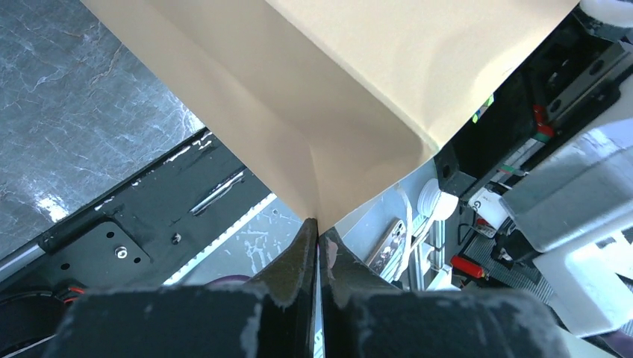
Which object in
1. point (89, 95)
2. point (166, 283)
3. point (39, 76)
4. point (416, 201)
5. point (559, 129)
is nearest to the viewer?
point (559, 129)

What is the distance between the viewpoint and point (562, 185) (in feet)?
0.319

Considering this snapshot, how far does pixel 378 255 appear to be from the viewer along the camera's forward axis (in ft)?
2.265

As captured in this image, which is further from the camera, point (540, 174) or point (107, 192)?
point (107, 192)

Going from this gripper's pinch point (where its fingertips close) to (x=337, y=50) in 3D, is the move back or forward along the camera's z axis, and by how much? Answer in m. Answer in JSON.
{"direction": "back", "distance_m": 0.062}

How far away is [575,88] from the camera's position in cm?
13.4

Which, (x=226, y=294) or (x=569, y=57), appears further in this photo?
(x=569, y=57)

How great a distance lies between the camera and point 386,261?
0.716 m

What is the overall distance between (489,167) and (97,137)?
0.291 m

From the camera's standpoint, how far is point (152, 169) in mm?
306

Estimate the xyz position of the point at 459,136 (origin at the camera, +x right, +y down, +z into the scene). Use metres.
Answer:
(0.081, -0.026, 0.190)

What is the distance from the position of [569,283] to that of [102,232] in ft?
1.091

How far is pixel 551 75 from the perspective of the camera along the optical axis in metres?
0.160

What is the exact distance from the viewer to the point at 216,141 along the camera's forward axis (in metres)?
0.343

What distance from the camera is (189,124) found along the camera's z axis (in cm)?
31.6

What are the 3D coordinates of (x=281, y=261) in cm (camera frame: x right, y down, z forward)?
(-1.1, 2.3, 9.1)

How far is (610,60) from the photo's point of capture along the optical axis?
0.402 feet

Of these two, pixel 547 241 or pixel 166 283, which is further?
pixel 166 283

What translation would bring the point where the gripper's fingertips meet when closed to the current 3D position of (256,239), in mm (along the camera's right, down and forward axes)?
(-84, 60, 277)

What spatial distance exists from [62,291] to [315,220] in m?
0.275

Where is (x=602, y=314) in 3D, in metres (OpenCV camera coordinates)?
(0.093, 0.045, 0.106)

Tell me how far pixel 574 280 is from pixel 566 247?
1.4 cm

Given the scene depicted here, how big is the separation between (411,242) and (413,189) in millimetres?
147

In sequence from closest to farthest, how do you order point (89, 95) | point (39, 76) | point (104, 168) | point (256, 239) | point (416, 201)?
point (39, 76)
point (89, 95)
point (104, 168)
point (256, 239)
point (416, 201)

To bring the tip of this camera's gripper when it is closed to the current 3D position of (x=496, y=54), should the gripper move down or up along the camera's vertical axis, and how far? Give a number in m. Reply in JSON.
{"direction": "up", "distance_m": 0.058}

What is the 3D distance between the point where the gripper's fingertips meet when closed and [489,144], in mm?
103

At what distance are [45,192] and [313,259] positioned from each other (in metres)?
0.265
